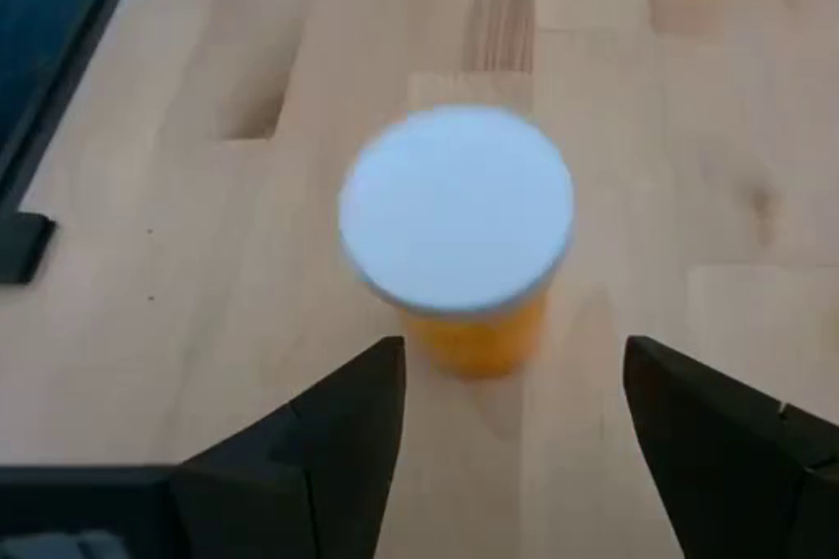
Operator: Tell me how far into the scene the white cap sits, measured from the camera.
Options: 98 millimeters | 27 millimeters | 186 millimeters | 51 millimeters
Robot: 98 millimeters
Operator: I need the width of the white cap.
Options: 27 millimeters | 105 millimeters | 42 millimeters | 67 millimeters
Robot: 42 millimeters
